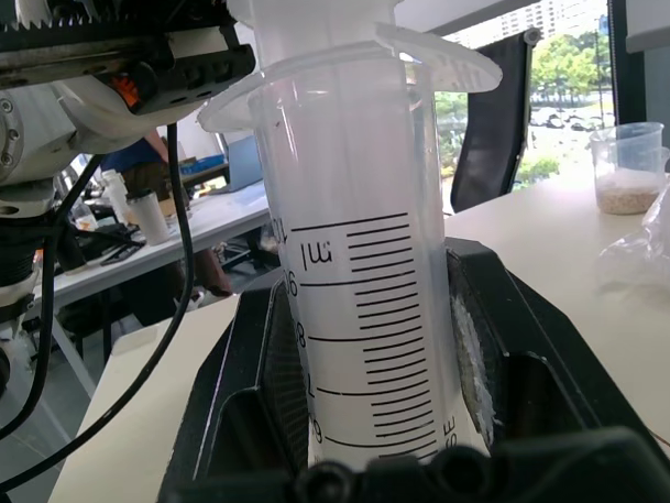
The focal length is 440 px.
Input: Point (372, 217) or point (44, 285): which one is nearer the camera?
Output: Point (372, 217).
Input: Depth of point (238, 119) from the viewer? A rough figure will do.
Output: Approx. 89 mm.
Input: Does point (323, 328) lie beyond 60 mm of the camera? Reply YES or NO.
Output: YES.
Input: From where this photo was taken, how far away is point (385, 76)? A rough figure will do.
Output: Approx. 73 mm.
Input: How much distance separates the camera from point (87, 140)? A rough figure will do.
Output: Approx. 188 mm.
Input: how far apart point (372, 217) and point (263, 400)
A rough figure will do.
Output: Approx. 34 mm.
